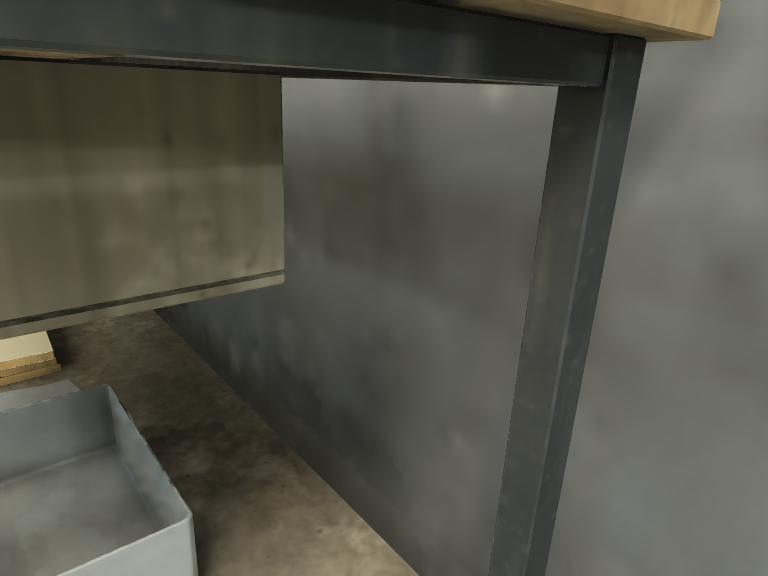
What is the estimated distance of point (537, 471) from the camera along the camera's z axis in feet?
1.544

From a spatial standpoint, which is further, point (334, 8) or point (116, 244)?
point (116, 244)

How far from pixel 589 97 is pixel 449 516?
23.18 inches

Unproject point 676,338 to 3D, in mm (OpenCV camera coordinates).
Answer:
(249, 43, 467)

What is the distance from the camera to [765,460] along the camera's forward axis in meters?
0.430

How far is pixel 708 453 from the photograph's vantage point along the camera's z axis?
1.521 ft

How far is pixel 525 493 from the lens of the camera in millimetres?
486

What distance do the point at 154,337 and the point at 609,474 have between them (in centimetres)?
107.5

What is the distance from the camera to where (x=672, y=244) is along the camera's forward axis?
455 millimetres

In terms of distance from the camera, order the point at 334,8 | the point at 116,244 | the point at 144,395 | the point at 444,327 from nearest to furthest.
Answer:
the point at 334,8 < the point at 116,244 < the point at 444,327 < the point at 144,395

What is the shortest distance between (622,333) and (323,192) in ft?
1.660

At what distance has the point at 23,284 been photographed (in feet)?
1.021

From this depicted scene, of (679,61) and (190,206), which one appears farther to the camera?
(679,61)

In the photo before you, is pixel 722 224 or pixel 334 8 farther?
pixel 722 224

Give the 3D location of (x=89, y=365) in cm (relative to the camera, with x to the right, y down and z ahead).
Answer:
(-62.2, 16.4, 115.6)

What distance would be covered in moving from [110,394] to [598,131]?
0.798 m

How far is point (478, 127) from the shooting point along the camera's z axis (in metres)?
0.591

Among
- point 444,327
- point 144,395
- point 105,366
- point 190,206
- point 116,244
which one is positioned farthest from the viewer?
point 105,366

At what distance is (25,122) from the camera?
0.290 metres

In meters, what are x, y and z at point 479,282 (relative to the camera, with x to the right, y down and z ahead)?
(0.110, -0.006, 0.632)

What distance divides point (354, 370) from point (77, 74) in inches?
25.27

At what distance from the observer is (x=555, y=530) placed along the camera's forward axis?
0.611 meters

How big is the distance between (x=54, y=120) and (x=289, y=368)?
0.802m
